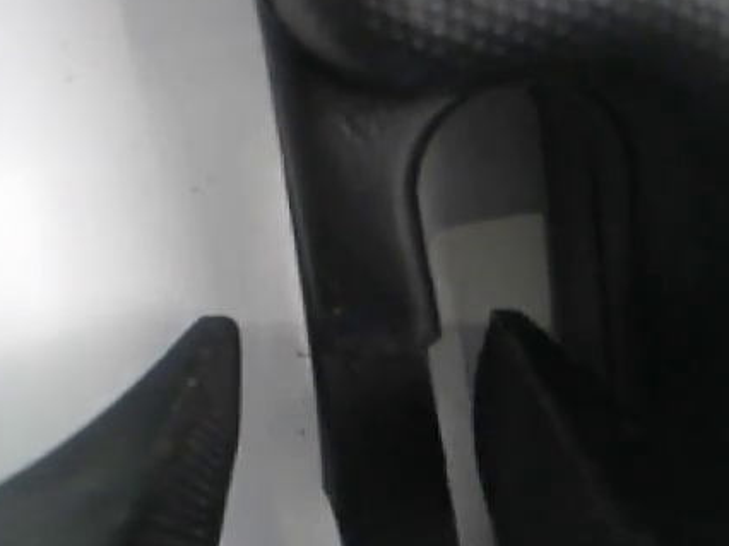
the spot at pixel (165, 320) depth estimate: 14 centimeters
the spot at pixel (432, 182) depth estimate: 14 centimeters
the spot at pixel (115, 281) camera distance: 14 centimeters
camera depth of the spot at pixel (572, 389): 10 centimeters
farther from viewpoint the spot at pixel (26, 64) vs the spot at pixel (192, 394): the spot at pixel (26, 64)
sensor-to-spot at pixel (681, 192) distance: 9 centimeters
